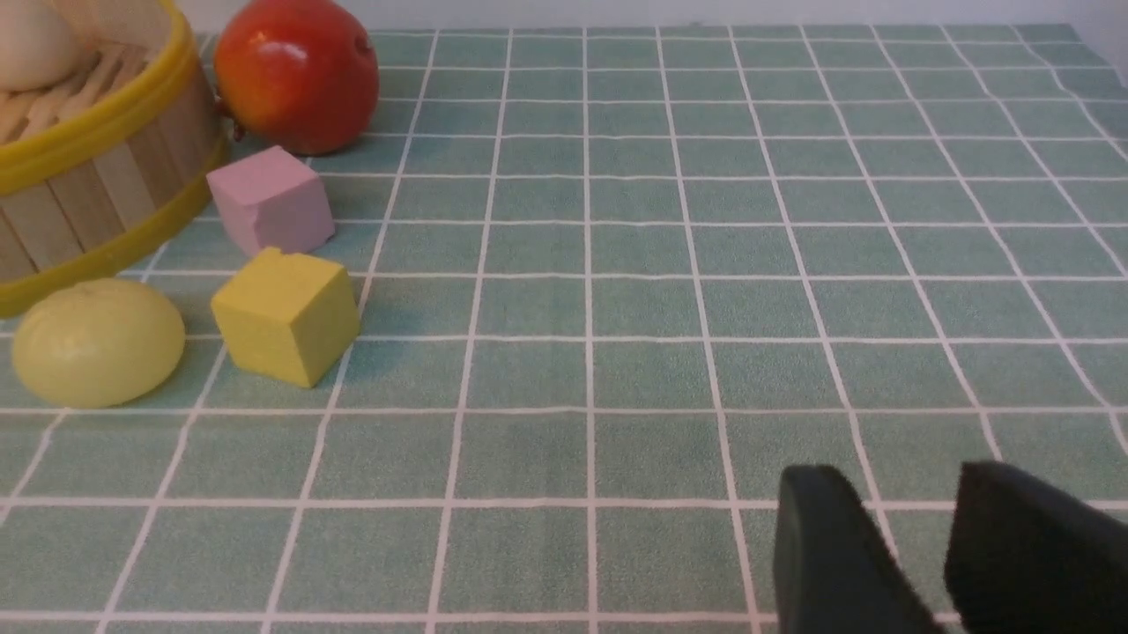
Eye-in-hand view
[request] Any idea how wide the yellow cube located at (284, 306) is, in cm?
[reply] 5.4cm
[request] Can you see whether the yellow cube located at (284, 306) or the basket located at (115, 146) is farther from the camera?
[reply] The basket
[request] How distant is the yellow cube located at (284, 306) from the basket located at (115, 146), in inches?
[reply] 4.7in
